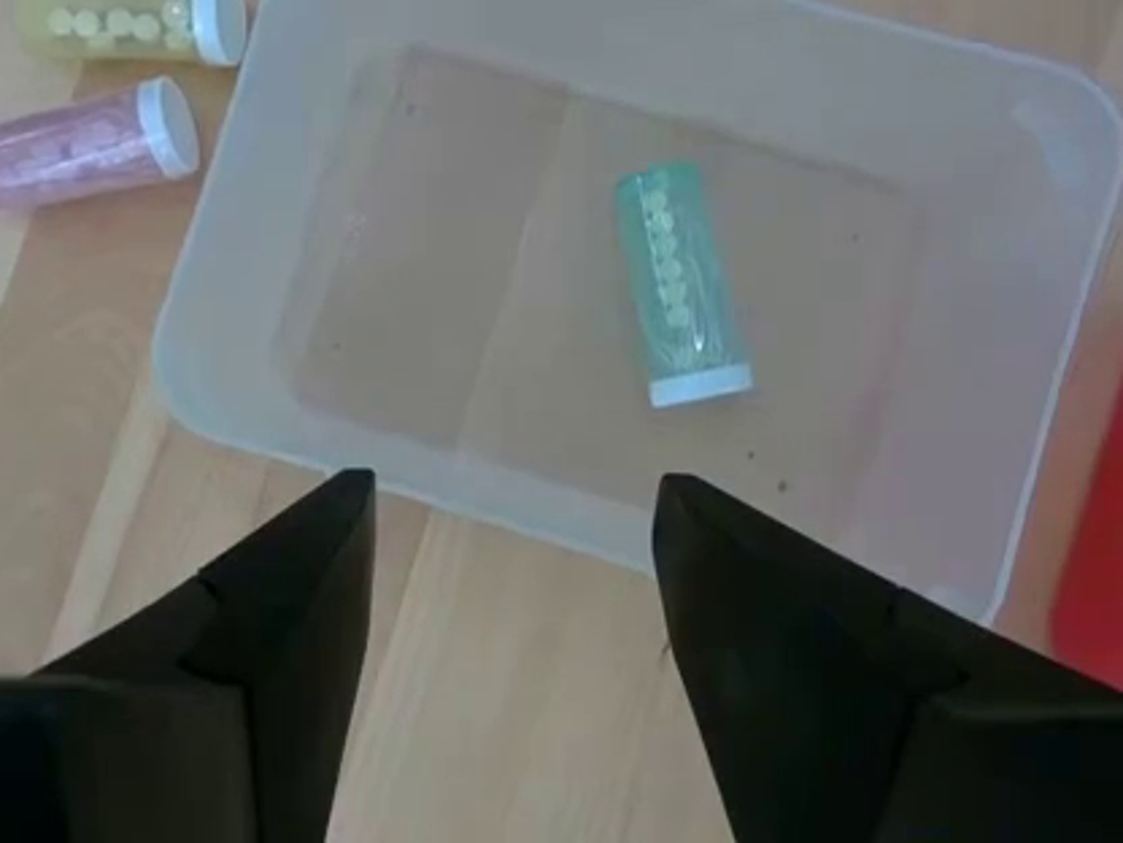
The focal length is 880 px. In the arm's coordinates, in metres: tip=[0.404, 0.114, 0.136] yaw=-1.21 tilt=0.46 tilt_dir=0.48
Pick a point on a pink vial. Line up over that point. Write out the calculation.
Pink vial: at (76, 141)
Going straight down, the gripper lands at: (508, 485)
Error right in the image: about -0.119 m
Error up in the image: about 0.096 m
Image right, in the arm's axes = (cos(yaw), sin(yaw)) = (cos(-1.21), sin(-1.21)) = (0.353, -0.936)
Image up, in the arm's axes = (-sin(yaw), cos(yaw)) = (0.936, 0.353)
Move = error right * image right + error up * image up = -0.119 * (0.353, -0.936) + 0.096 * (0.936, 0.353) = (0.048, 0.145) m
Goal = tip + move = (0.404, 0.114) + (0.048, 0.145) = (0.452, 0.259) m
Length of the move = sqrt(0.048^2 + 0.145^2) = 0.153 m
Lined up before moving (within 0.02 m)? 0.153 >= 0.02, so no
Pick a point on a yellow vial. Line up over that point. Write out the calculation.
Yellow vial: at (130, 12)
Going straight down, the gripper lands at: (508, 485)
Error right in the image: about -0.105 m
Error up in the image: about 0.135 m
Image right, in the arm's axes = (cos(yaw), sin(yaw)) = (cos(-1.21), sin(-1.21)) = (0.353, -0.936)
Image up, in the arm's axes = (-sin(yaw), cos(yaw)) = (0.936, 0.353)
Move = error right * image right + error up * image up = -0.105 * (0.353, -0.936) + 0.135 * (0.936, 0.353) = (0.089, 0.146) m
Goal = tip + move = (0.404, 0.114) + (0.089, 0.146) = (0.493, 0.260) m
Length of the move = sqrt(0.089^2 + 0.146^2) = 0.171 m
Lined up before moving (within 0.02 m)? 0.171 >= 0.02, so no
